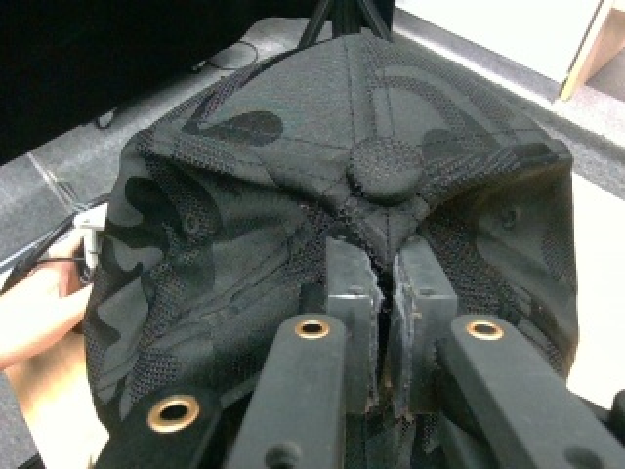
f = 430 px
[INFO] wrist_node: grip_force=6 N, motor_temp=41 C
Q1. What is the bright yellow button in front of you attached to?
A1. The button is black, not yellow; it's on a cap.

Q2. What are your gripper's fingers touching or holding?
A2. The dark fabric of a cap.

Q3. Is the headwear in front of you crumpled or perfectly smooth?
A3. Crumpled, with folds in the fabric.

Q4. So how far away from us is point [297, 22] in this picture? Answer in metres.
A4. The camera is 1.69 meters from point [297, 22].

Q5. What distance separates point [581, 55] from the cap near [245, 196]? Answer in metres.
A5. Roughly 1.50 meters in a straight line.

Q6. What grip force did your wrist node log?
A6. The logged grip force was 6 N.

